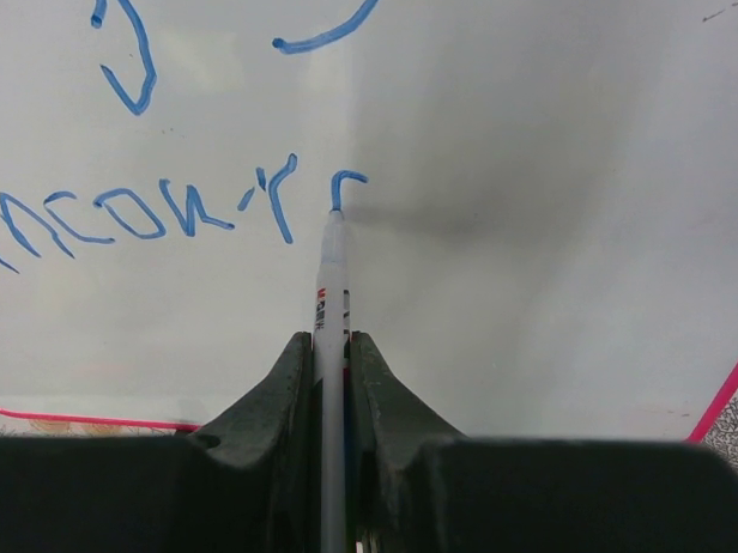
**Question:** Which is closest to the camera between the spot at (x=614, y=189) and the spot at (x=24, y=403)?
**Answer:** the spot at (x=614, y=189)

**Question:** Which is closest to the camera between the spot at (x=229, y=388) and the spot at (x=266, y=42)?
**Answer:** the spot at (x=266, y=42)

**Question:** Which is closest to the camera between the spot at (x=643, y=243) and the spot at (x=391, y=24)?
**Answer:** the spot at (x=391, y=24)

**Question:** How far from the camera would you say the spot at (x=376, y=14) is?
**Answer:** around 14.3 cm

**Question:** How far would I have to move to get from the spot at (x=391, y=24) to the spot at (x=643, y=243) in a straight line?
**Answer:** around 12.5 cm

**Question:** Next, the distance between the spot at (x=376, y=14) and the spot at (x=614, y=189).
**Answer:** around 10.1 cm

